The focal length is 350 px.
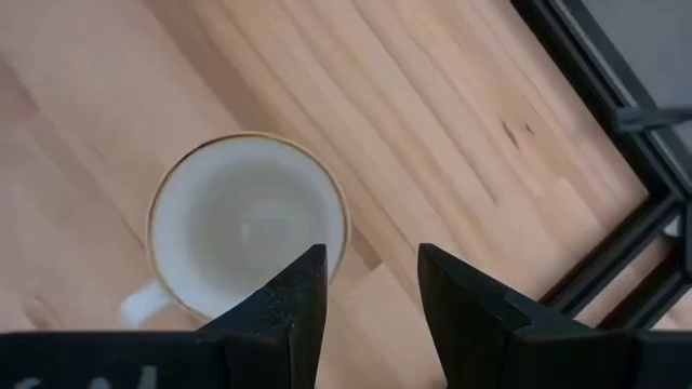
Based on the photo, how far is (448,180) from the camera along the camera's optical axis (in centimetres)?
31.0

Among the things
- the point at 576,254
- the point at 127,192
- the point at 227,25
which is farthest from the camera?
the point at 576,254

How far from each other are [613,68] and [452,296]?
36.5cm

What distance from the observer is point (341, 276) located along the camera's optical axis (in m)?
0.289

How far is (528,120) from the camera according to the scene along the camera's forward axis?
1.073ft

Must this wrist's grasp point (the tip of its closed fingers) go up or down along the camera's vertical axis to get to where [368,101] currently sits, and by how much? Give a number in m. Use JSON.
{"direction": "up", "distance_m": 0.101}

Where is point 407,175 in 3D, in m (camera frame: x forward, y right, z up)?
(0.305, 0.052, 0.018)

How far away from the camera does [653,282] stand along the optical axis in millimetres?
320

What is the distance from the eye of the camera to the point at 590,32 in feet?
1.073

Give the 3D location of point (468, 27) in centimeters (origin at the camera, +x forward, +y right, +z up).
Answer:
(32.6, 11.4, 15.7)

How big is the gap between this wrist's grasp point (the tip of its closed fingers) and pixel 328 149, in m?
0.198

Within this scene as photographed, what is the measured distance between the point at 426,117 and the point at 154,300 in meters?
0.269

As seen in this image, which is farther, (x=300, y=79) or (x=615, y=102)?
(x=615, y=102)

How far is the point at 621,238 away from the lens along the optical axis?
0.319 meters

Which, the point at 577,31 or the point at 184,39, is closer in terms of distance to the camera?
the point at 184,39

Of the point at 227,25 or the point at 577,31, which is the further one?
the point at 577,31

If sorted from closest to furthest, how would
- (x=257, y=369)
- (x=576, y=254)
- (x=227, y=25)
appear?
(x=257, y=369)
(x=227, y=25)
(x=576, y=254)

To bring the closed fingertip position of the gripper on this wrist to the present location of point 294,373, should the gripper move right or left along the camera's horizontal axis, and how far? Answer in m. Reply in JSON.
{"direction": "left", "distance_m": 0.020}

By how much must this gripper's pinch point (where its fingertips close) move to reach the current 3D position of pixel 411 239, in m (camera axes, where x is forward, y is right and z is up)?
(0.191, 0.045, -0.019)

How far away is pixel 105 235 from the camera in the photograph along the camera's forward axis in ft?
0.870

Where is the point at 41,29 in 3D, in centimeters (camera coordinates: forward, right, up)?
(27.2, -23.9, 13.0)

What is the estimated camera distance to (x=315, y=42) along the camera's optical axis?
0.996ft

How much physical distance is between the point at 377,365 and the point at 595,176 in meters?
0.268

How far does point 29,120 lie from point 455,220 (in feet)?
1.145

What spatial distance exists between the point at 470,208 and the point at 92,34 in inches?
13.57

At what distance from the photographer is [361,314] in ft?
0.944
